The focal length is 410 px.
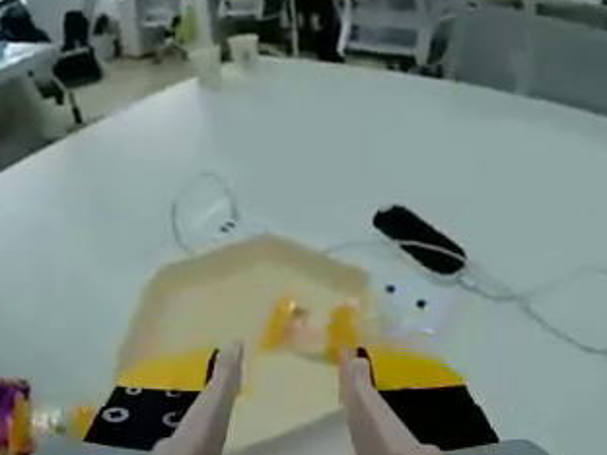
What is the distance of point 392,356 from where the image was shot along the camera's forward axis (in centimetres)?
10.6

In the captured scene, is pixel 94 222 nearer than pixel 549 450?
No

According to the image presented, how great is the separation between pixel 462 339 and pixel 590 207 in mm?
284

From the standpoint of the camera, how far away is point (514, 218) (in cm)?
44.1

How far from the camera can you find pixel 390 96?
0.76 m

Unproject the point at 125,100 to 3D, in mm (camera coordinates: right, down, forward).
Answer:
(-1499, -1029, 3105)

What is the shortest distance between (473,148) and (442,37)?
156.8 cm

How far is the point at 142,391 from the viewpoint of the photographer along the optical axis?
0.273 feet

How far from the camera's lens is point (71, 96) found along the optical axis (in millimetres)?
2193

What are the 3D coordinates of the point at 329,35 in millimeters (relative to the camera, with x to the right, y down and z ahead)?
(265, -1837, 3665)

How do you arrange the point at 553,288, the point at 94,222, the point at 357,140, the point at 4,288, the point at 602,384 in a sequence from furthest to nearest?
the point at 357,140 > the point at 94,222 > the point at 4,288 > the point at 553,288 > the point at 602,384

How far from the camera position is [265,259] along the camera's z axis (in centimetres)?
40.0

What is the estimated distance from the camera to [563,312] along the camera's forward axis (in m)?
0.33

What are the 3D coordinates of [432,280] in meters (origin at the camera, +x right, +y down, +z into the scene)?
(0.123, 0.054, 0.382)

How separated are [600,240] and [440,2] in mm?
1811

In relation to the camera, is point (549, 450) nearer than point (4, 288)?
Yes

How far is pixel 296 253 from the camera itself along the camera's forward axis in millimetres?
388

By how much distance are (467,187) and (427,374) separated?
449mm

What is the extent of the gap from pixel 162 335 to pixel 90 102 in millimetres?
3483

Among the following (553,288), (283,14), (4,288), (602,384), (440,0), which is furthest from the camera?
(283,14)

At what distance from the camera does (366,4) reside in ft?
6.09

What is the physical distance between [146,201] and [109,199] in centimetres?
6.0

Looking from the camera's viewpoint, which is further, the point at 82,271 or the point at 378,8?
the point at 378,8
